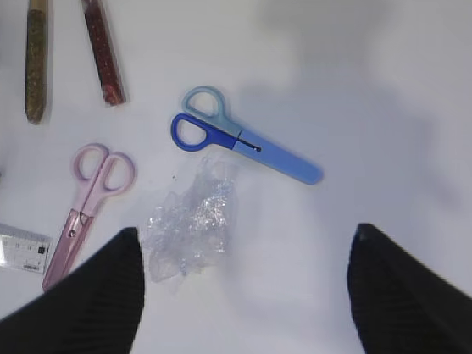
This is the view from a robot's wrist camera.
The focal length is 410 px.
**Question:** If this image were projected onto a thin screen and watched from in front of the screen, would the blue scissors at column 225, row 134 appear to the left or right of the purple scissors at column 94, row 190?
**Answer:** Right

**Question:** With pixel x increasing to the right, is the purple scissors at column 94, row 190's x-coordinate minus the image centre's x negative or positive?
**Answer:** Negative

